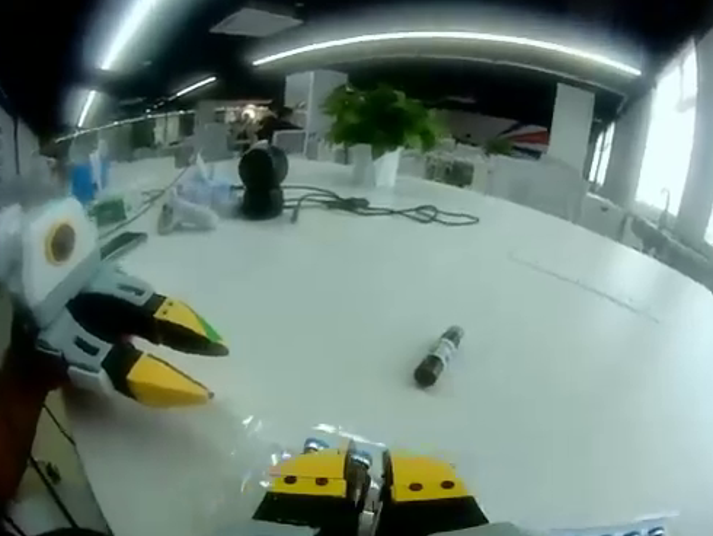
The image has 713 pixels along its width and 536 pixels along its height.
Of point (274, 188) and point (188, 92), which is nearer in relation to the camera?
point (274, 188)

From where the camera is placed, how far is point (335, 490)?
0.07 metres

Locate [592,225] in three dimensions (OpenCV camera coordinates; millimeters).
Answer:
(2052, -440, 2106)

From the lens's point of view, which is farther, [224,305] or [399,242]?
[399,242]

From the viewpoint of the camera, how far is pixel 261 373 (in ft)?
0.71

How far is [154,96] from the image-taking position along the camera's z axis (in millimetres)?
3920

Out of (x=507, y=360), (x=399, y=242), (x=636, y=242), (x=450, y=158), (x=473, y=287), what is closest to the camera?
(x=507, y=360)

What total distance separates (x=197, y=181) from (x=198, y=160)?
56 millimetres

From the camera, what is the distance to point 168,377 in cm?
13.9

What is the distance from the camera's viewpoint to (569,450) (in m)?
0.15

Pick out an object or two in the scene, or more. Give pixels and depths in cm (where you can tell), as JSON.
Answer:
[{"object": "lone bottle", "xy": [437, 357], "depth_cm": 22.0}, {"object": "pale label", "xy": [367, 522]}]

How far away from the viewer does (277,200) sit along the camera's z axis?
0.56 metres

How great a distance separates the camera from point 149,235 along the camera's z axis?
47.5cm

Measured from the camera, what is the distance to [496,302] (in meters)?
0.33

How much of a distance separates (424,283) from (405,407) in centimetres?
19.2

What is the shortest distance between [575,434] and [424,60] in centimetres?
523.6

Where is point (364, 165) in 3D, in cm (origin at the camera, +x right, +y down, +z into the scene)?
(2.0, -30.3, 87.4)

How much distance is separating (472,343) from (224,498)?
0.24 metres
